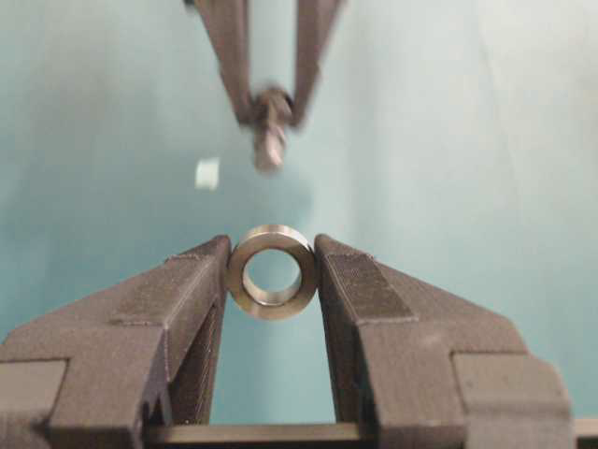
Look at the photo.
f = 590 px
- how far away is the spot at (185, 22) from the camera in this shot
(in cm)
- Around 40.2 cm.
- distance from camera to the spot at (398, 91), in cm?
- Around 38.9 cm.
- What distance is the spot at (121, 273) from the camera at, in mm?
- Around 314 mm.
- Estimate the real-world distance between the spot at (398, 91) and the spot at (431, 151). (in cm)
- Around 5.0 cm.
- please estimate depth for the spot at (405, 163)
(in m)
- Around 0.361 m.
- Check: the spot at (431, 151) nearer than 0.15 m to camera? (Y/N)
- N.
